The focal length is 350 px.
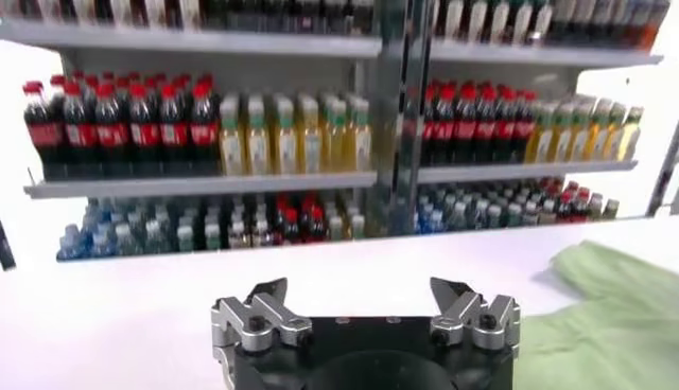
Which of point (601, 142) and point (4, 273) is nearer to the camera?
point (4, 273)

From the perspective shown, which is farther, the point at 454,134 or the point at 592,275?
the point at 454,134

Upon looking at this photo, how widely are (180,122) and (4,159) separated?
0.757 m

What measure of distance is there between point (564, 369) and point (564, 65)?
1.558 meters

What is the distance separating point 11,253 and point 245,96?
0.690m

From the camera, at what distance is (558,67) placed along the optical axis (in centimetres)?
145.8

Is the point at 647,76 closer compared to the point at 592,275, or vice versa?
the point at 592,275

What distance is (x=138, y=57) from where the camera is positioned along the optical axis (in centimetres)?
108.6

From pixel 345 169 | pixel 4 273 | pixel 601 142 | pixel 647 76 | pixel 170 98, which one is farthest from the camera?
pixel 647 76

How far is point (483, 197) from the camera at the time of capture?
1330 mm

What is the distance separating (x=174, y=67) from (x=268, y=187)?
53.8 centimetres

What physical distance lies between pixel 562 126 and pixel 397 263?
1.024 metres

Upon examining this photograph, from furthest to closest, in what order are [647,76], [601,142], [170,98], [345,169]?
1. [647,76]
2. [601,142]
3. [345,169]
4. [170,98]

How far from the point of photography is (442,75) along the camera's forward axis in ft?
4.341

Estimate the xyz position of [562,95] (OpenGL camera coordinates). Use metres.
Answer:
(0.895, 0.419, -1.390)

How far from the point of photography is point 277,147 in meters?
0.965

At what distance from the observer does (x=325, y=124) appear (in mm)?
999

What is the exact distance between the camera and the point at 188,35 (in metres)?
0.817

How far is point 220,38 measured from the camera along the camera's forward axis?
0.831 meters

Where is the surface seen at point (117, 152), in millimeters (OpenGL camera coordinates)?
(-557, 122, -871)

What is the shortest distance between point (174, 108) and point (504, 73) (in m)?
1.229

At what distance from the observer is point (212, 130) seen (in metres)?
0.908

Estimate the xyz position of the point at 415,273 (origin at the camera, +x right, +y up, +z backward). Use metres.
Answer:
(0.091, -0.088, -0.419)
